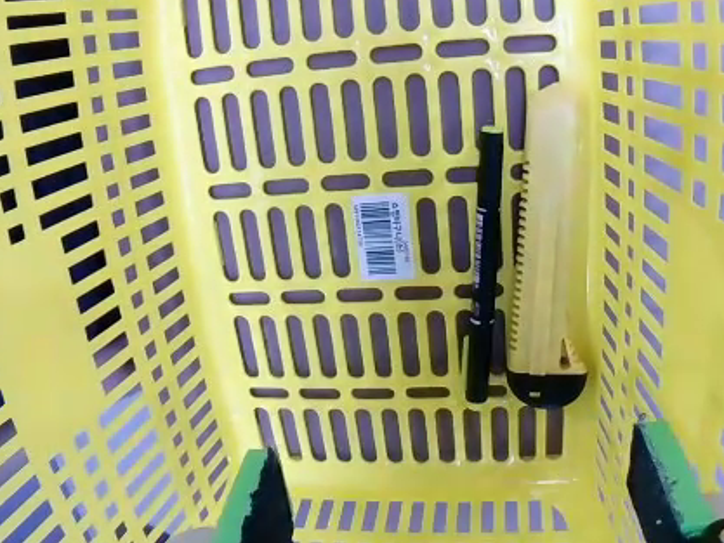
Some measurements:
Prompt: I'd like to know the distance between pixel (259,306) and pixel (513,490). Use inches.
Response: Straight line: 6.3 inches.

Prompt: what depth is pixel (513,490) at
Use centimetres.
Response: Depth: 30.8 centimetres.

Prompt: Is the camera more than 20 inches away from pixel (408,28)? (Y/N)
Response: N

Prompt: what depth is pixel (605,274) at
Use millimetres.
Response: It's 248 millimetres away.

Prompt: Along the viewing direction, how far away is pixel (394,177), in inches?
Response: 10.6 inches.

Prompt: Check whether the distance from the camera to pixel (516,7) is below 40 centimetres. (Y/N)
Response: Y

